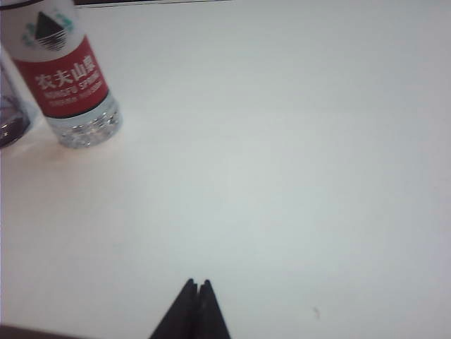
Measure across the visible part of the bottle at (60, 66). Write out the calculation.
True size: about 5.7 cm
Edges: (25, 82), (92, 52)
Size in pixels = sqrt((92 - 25)^2 + (82 - 52)^2) = 73 px
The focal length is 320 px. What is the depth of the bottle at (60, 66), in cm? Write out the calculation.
Distance = focal length * true size / size in pixels = 320 * 5.7 / 73 = 25.0 cm
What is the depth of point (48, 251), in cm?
22.3
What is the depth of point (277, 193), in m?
0.236
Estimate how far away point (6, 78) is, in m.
0.303
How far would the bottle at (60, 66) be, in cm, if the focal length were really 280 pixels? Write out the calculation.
Distance = focal length * true size / size in pixels = 280 * 5.7 / 73 = 21.9 cm
